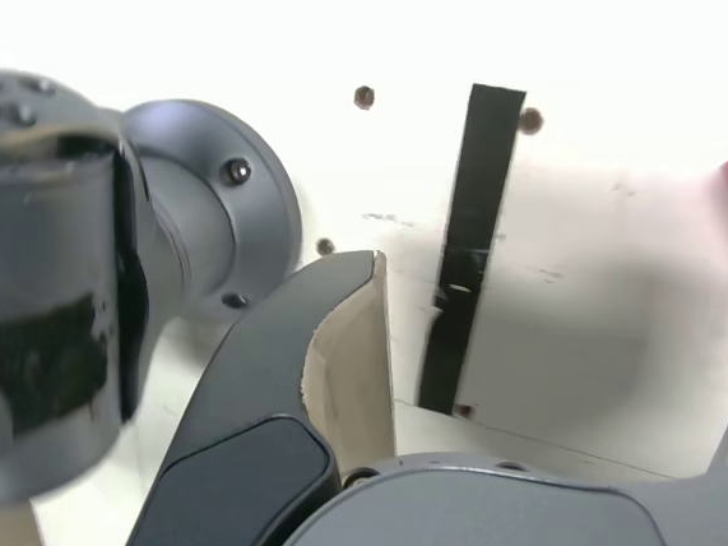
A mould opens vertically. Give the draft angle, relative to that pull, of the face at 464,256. 90 degrees
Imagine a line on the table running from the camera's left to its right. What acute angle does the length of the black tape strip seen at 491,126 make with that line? 84 degrees
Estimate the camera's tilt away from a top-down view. 28 degrees
